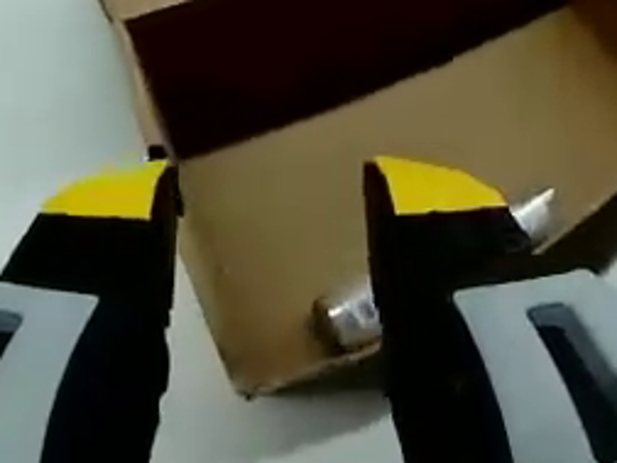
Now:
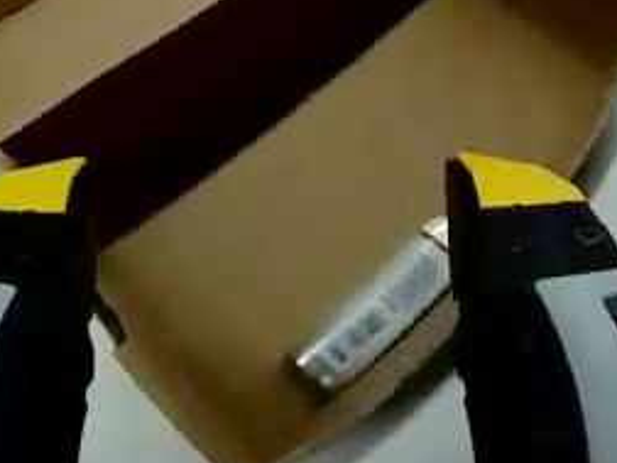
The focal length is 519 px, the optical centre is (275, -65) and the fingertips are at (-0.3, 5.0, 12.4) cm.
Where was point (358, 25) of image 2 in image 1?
[465, 28]
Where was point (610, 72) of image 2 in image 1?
out of view
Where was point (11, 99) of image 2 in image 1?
out of view
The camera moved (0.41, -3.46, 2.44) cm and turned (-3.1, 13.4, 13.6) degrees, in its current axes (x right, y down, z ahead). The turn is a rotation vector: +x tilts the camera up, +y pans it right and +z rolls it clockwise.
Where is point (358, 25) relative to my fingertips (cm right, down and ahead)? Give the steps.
Same point in image 1: (465, 28)
Lens distortion: significant, but it mostly cancels in the depth
Corrected for the turn = (465, 28) rotated by (3.1, -13.4, -13.6) degrees = (348, -35)
Shift in y = -35 - 25 = -60 px
Pixels from centre = -35 - (-65) = 30 px
Depth = (focal length * move down - pixels from centre * move ahead) / shift = (519 * (-3.46) - 30 * 2.44) / (-60) = (-1795.74 - 73.2) / (-60) = -1868.94 / (-60) = 31.1 cm
Right of the camera = (x - centre x) * depth / focal length = (358 - 275) * 31.1 / 519 = 5.0 cm
Down from the camera = (y - centre y) * depth / focal length = (25 - (-65)) * 31.1 / 519 = 5.4 cm
From the fingertips = (right, down, depth) - fingertips = (5.0, 5.4, 31.1) - (-0.3, 5.0, 12.4) = (5.3, 0.4, 18.7) cm
Between the fingers? no
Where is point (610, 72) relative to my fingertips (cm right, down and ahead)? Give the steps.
Same point in image 1: out of view, so can't triangulate
Depth: about 25.0 cm
Right of the camera: about 19.7 cm
Down from the camera: about 8.0 cm
From the fingertips = (right, down, depth) - fingertips = (19.7, 8.0, 25.0) - (-0.3, 5.0, 12.4) = (20.0, 3.0, 12.6) cm
Between the fingers? no
